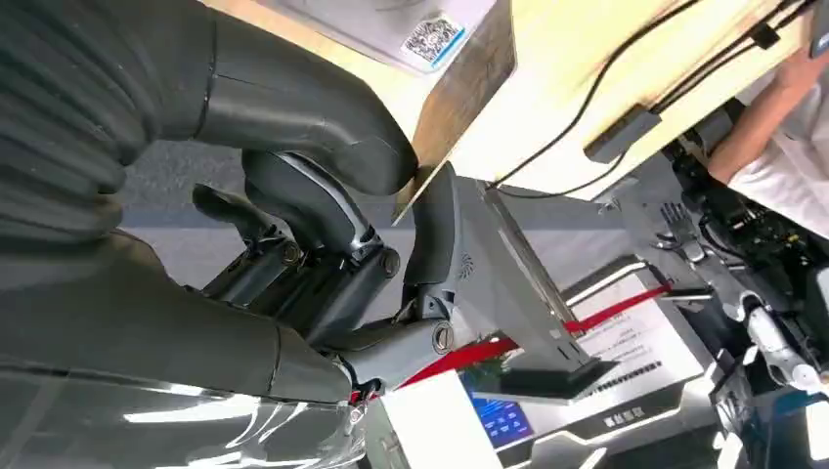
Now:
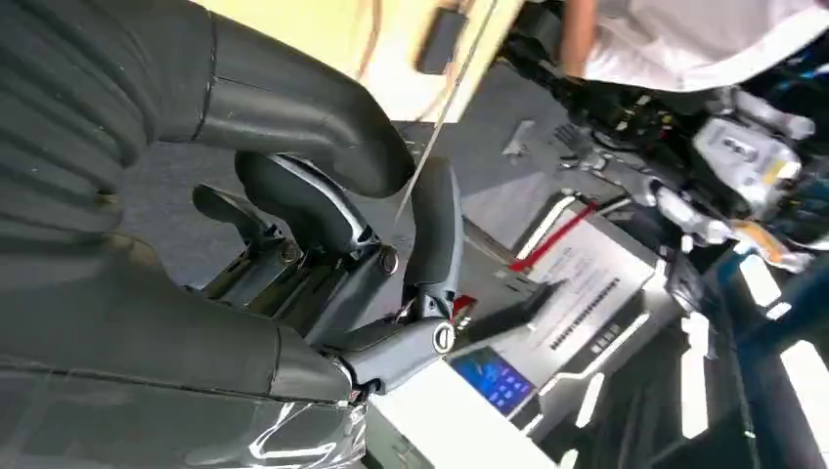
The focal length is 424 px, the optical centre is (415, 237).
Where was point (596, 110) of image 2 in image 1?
[717, 204]
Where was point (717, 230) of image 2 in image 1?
[804, 375]
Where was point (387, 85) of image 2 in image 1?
[551, 164]
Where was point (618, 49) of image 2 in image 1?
[781, 171]
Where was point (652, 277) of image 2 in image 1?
[699, 377]
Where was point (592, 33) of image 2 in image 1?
[763, 145]
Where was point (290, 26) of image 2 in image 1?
[499, 104]
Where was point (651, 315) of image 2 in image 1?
[681, 413]
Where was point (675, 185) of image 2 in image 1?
[773, 309]
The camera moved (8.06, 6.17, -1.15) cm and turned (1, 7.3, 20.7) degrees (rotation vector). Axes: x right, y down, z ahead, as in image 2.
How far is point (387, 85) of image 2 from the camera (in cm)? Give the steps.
Match in image 1: (551, 164)
Lens distortion: small
Corrected for the turn = (551, 164) rotated by (-1, -7.3, -20.7) degrees = (462, 141)
Parallax in x = 462 - 387 = 75 px
Pixels from centre = 462 - 415 = 47 px
Depth = (focal length * move right - pixels from centre * move ahead) / parallax = (424 * 8.06 - 47 * (-1.15)) / 75 = (3417.44 - (-54.05)) / 75 = 3471.49 / 75 = 46.3 cm
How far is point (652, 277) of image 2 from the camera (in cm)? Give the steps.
Match in image 1: (699, 377)
Lens distortion: small
Corrected for the turn = (699, 377) rotated by (-1, -7.3, -20.7) degrees = (657, 281)
Parallax in x = 657 - 652 = 5 px, too small to triangulate
Depth by eye ~ 649.0 cm
